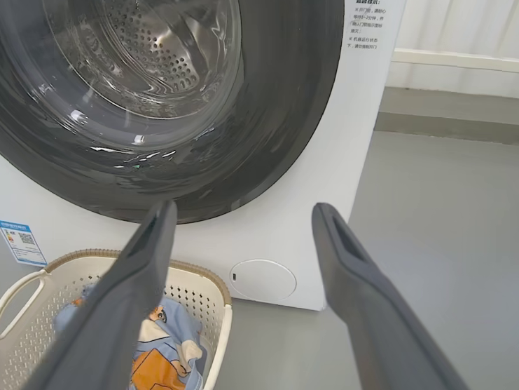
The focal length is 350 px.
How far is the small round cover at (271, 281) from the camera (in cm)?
53.3
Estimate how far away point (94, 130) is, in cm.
44.7
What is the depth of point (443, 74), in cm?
120.1
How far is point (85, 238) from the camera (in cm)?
55.4
